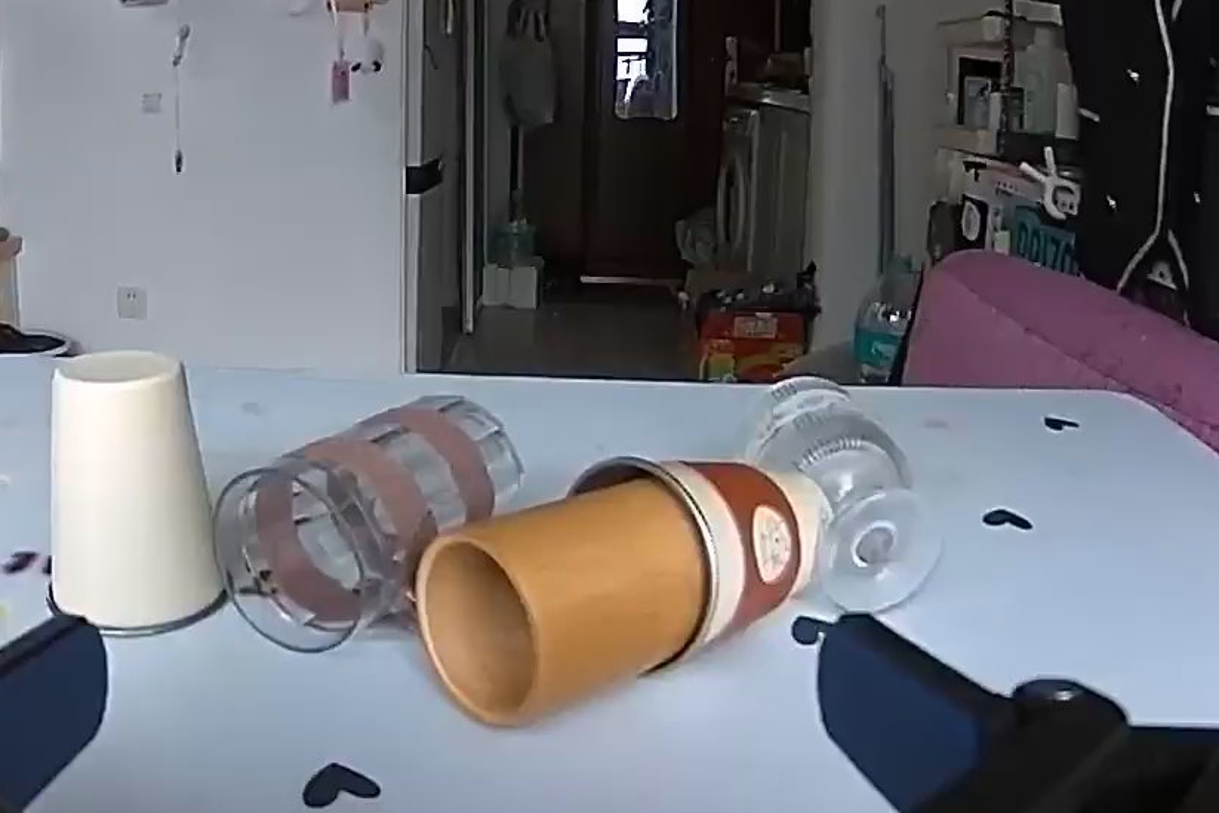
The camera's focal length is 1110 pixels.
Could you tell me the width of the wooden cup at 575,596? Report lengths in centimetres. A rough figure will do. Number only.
7
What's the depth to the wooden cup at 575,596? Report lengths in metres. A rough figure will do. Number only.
0.35
